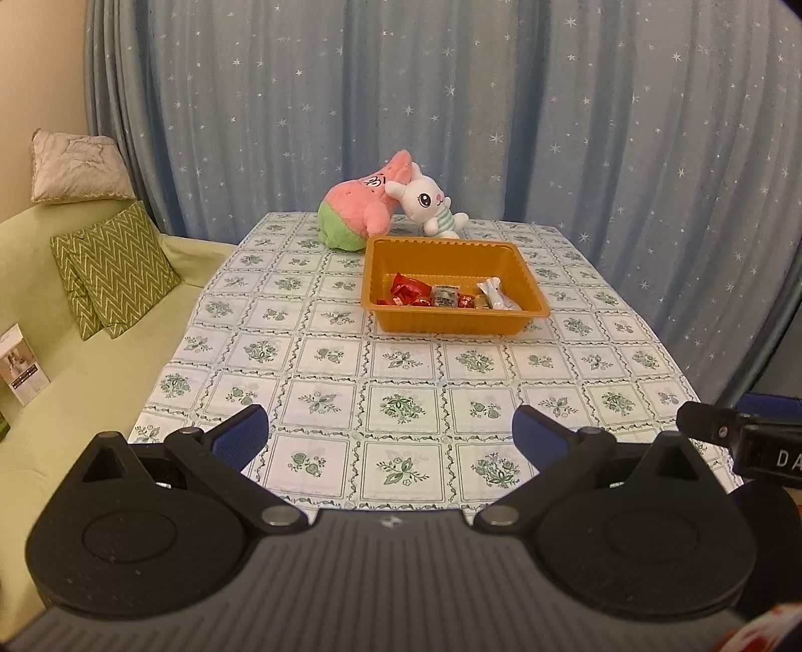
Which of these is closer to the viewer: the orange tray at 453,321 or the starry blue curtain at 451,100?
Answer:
orange tray
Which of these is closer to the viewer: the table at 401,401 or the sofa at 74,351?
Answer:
table
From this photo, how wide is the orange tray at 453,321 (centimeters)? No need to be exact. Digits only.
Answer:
28
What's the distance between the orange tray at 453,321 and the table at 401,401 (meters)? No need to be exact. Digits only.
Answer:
0.15
